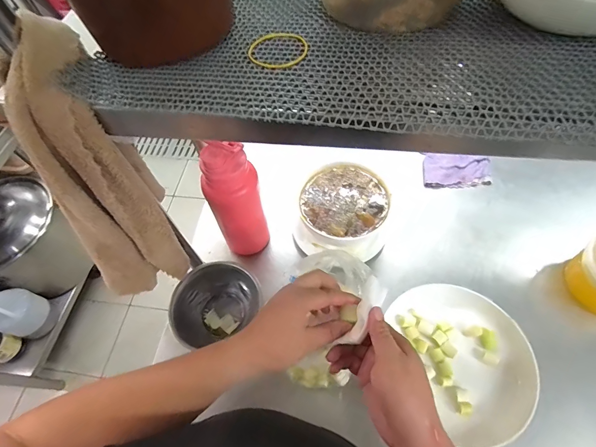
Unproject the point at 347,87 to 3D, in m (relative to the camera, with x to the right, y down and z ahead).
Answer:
(0.038, -0.102, 0.249)

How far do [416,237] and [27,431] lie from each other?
0.628m

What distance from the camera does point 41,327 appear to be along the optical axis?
1.339 meters

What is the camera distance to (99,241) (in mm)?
358

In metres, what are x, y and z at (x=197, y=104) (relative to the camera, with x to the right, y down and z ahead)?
(-0.077, -0.091, 0.254)

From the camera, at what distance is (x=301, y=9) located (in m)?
0.312

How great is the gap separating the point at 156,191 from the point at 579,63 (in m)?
0.521

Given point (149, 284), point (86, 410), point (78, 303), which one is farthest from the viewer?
point (78, 303)

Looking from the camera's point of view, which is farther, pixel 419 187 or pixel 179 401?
pixel 419 187

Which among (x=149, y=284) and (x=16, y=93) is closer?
(x=16, y=93)

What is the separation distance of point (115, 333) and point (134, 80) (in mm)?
1634

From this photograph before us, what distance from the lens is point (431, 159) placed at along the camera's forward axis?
0.743m

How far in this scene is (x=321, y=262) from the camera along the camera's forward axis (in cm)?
52.7

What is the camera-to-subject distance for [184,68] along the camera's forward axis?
27.5cm

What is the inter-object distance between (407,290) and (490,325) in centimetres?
13.9

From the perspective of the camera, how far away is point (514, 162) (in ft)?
2.382

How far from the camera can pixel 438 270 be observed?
2.066 ft

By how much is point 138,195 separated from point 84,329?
1.587 m

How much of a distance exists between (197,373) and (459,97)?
350 millimetres

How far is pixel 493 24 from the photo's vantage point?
27.7 cm

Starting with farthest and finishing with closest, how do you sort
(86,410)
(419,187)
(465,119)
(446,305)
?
(419,187)
(446,305)
(86,410)
(465,119)

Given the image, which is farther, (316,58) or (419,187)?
(419,187)

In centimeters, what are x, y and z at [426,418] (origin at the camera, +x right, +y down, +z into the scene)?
(11.7, 17.9, 30.4)
